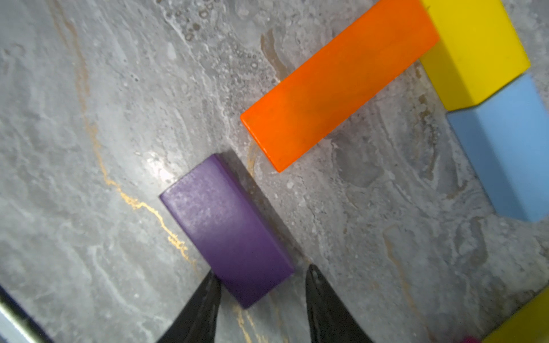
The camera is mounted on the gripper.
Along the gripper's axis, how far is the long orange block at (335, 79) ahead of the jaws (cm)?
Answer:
About 2.7 cm.
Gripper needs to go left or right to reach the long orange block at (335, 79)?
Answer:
My answer: right.
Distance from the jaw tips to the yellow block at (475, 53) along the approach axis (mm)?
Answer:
35 mm along the approach axis.
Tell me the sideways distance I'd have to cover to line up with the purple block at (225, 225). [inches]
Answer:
From here, 0.7 in left.
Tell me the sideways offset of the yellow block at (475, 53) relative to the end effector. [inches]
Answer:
Roughly 3.6 in right for the yellow block at (475, 53).
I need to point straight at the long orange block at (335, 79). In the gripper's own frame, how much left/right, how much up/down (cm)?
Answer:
Aligning the claw with the long orange block at (335, 79) in the gripper's own frame takes 2.9 cm right and 8.3 cm up.
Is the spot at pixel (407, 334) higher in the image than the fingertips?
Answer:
No.
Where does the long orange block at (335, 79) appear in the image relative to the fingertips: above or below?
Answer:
In the image, the long orange block at (335, 79) is above the fingertips.
